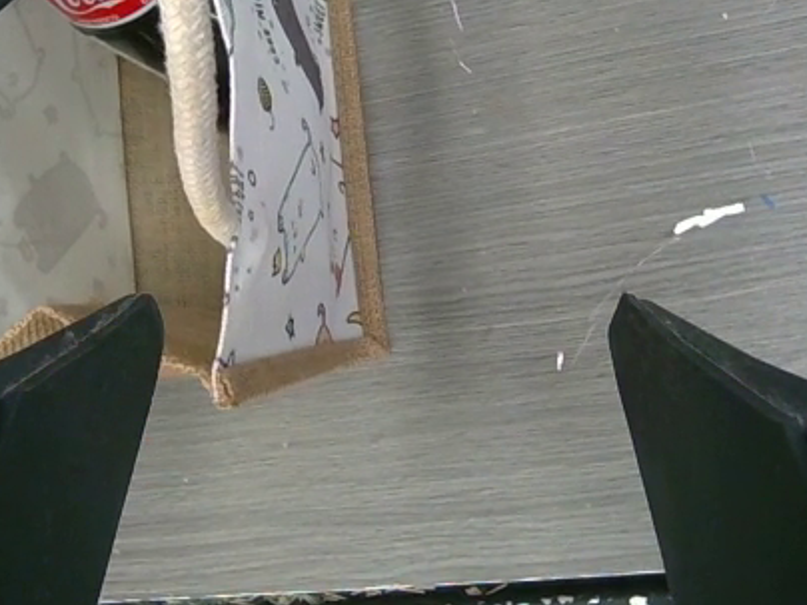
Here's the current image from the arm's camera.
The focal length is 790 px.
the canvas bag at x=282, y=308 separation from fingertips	135mm
